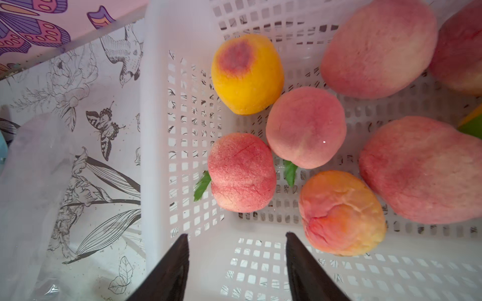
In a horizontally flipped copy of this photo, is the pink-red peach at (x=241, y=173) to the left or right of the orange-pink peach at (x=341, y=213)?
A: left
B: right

B

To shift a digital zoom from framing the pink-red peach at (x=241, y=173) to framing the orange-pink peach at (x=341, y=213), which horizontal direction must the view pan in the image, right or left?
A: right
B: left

A

